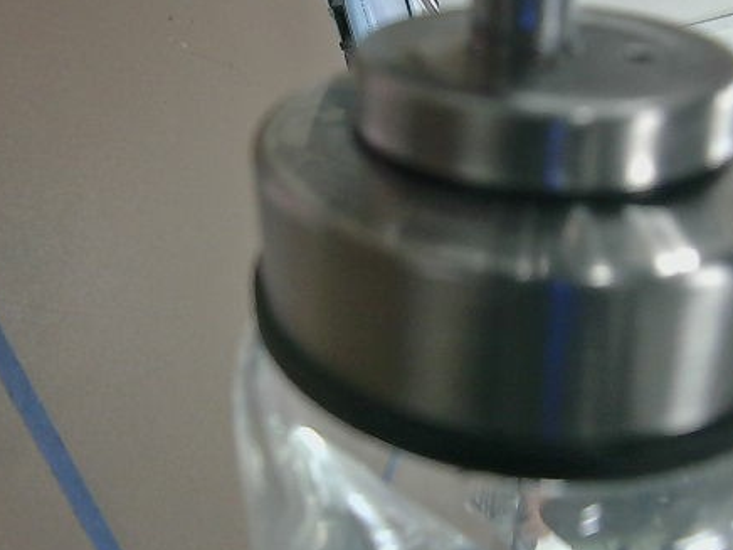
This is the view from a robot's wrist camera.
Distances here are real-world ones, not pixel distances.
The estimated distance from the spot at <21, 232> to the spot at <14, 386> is 58 millimetres.
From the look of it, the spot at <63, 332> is 316 millimetres from the camera.
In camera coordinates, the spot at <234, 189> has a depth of 442 millimetres.
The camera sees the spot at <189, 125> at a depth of 413 millimetres.
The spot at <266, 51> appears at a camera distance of 501 millimetres.
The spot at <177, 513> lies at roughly 361 millimetres from the camera.
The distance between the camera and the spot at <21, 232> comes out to 303 millimetres.
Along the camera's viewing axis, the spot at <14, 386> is 291 millimetres out.
